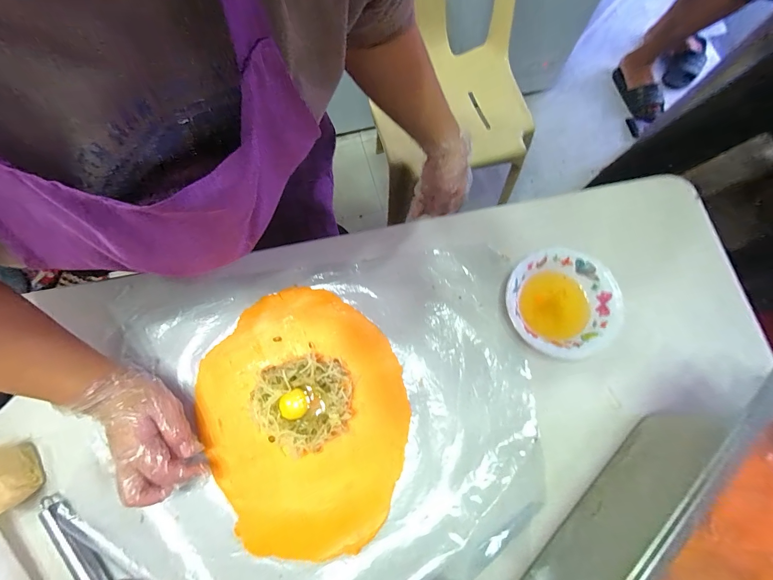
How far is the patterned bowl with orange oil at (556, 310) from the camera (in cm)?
37.7
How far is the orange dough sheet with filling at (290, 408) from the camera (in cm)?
36.4
